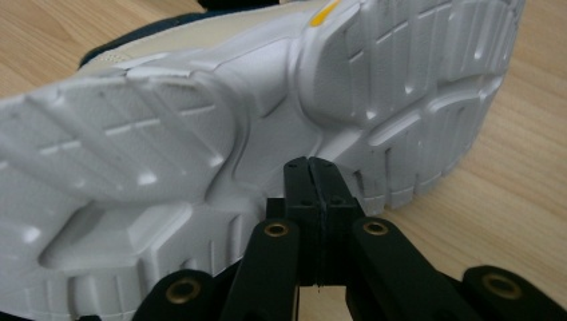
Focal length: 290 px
Estimate depth: the spot at pixel (371, 225). [mm]
71 mm

Estimate depth: the spot at pixel (515, 198). [mm]
156 mm

Estimate depth: the spot at pixel (496, 207). [mm]
156 mm

Estimate depth: the spot at pixel (421, 232). [mm]
157 mm

Estimate depth: the spot at pixel (522, 96). [mm]
165 mm

Estimate depth: the spot at pixel (512, 249). [mm]
152 mm

